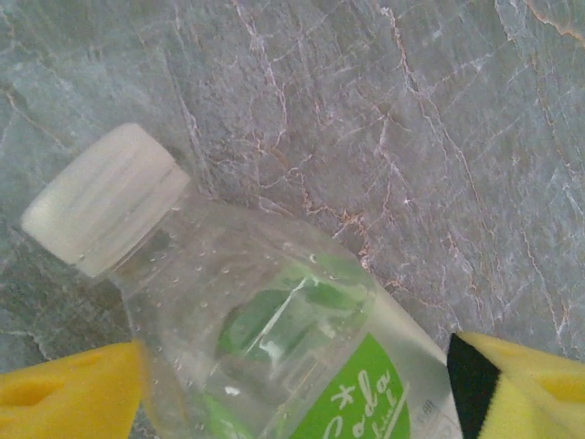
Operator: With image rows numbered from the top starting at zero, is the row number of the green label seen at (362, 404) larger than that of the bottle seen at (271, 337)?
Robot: yes
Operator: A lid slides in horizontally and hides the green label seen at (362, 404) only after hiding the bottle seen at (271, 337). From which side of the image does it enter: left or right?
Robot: left
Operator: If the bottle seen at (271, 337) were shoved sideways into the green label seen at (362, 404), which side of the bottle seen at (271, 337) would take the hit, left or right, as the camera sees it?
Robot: right
